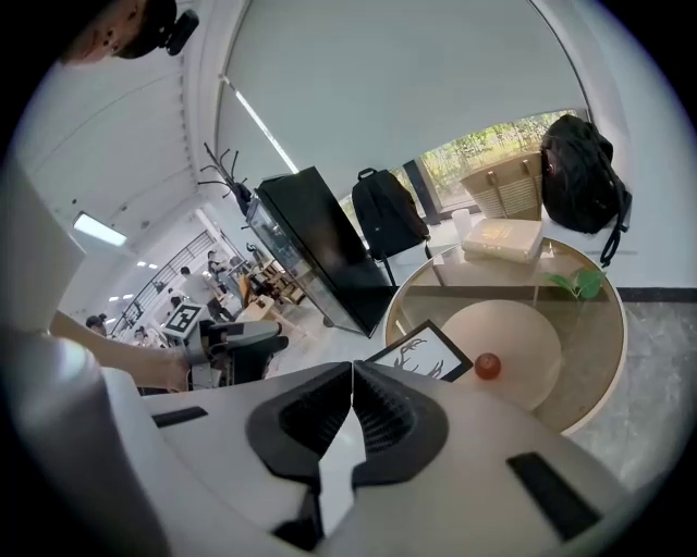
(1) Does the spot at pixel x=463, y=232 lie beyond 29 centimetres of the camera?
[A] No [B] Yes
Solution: [B] Yes
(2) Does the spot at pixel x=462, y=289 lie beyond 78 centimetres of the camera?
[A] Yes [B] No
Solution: [B] No
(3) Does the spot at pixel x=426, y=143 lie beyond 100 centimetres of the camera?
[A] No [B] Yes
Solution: [A] No
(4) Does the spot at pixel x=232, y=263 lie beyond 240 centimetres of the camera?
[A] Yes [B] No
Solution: [A] Yes
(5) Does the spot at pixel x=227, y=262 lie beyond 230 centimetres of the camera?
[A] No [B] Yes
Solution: [B] Yes
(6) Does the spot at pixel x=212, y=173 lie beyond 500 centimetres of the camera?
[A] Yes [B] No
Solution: [B] No
